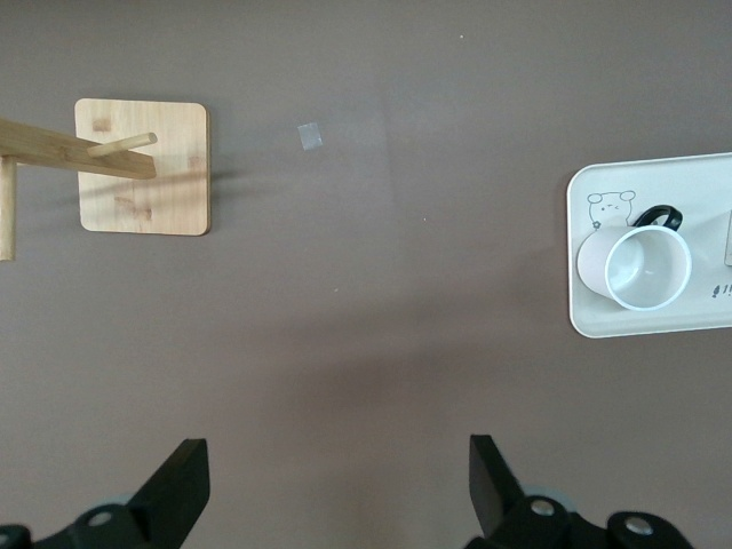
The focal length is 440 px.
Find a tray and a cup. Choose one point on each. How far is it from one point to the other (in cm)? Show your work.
Tray: pixel (606, 193), depth ≈ 55.1 cm
Cup: pixel (636, 265), depth ≈ 56.5 cm
Difference across the image ≈ 10.1 cm
Depth difference = 56.5 − 55.1 = 1.4 cm
Straight-line distance = √(difference across the image² + depth difference²) = √(10.1² + 1.4²) = 10.2 cm
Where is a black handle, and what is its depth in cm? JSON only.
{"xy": [652, 214], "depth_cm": 54.1}
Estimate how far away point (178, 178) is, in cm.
54.8
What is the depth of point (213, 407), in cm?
59.8
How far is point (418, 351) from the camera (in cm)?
58.4
